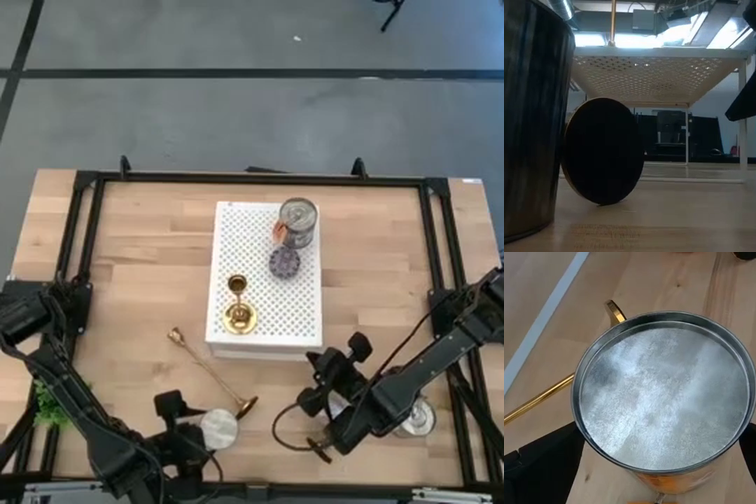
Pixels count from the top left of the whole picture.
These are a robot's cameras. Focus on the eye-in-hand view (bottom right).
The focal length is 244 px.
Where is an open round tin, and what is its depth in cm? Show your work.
Pixel: (664, 395)
Endpoints: (575, 378), (754, 408)
Apparent span = sqrt((754 - 575)**2 + (408 - 378)**2) = 181 px
Physical span ~ 7.1 cm
Depth = focal length * physical span / apparent span = 244 * 7.1 / 181 = 9.6 cm
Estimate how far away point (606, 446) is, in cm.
9.0
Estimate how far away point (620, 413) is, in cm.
9.4
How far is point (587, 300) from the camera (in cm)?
26.3
